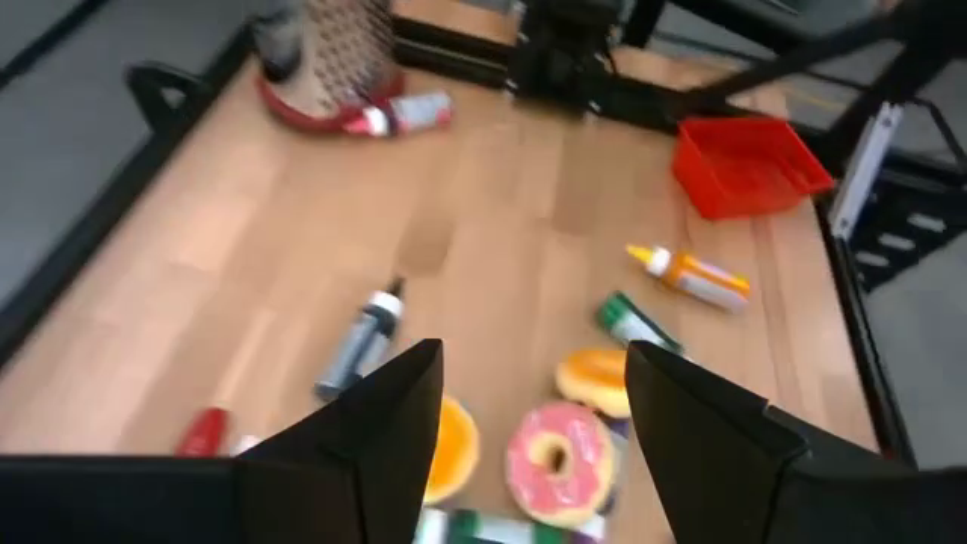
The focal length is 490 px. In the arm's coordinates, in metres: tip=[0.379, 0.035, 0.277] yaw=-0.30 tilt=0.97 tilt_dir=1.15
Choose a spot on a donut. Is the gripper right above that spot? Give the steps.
Donut: at (562, 448)
Where the gripper would land: (435, 536)
Offset right in the image ≈ 0.083 m
Offset up in the image ≈ 0.051 m
Image right, in the arm's axes = (cos(yaw), sin(yaw)) = (cos(-0.30), sin(-0.30)) = (0.955, -0.296)
Image up, in the arm's axes = (-sin(yaw), cos(yaw)) = (0.296, 0.955)
Move = offset right × image right + offset up × image up = 0.083 × (0.955, -0.296) + 0.051 × (0.296, 0.955) = (0.094, 0.024) m
Target = tip + move = (0.379, 0.035) + (0.094, 0.024) = (0.473, 0.059) m
Distance to move = √(0.094² + 0.024²) = 0.097 m
Lined up (within 0.02 m)? 0.097 ≥ 0.02, so no
